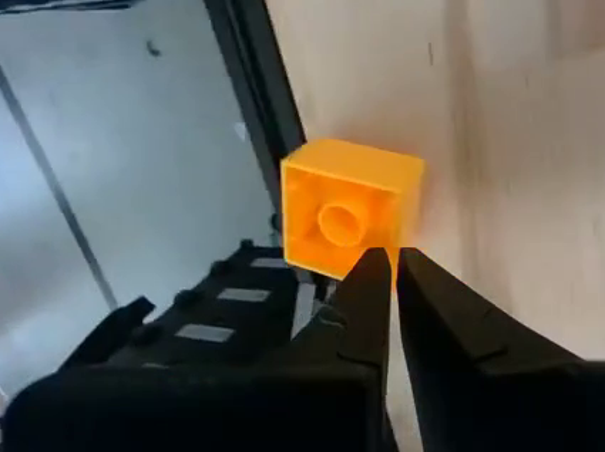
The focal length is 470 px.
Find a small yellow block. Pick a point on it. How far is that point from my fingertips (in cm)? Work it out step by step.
Where the fingertips would meet: at (402, 272), depth ≈ 10.9 cm
Small yellow block: at (350, 182), depth ≈ 11.8 cm
Ahead = object depth − fingertip depth = 11.8 − 10.9 = 0.9 cm
Right of the fingertips ≈ -1.2 cm
Down from the fingertips ≈ -2.1 cm
Straight-line distance = √(ahead² + right² + down²) = √(0.9² + (-1.2)² + (-2.1)²) = 2.6 cm
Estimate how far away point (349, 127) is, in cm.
13.5
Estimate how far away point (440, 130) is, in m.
0.124
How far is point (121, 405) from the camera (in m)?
0.035
